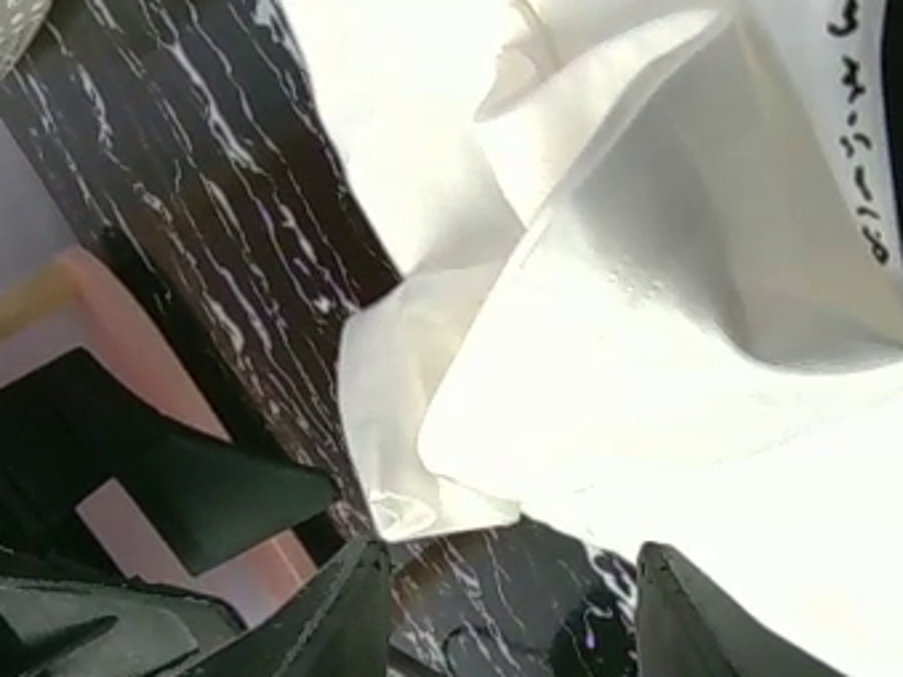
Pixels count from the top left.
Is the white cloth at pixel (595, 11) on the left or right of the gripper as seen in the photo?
Right.
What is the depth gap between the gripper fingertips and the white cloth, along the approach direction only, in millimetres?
About 142 millimeters.
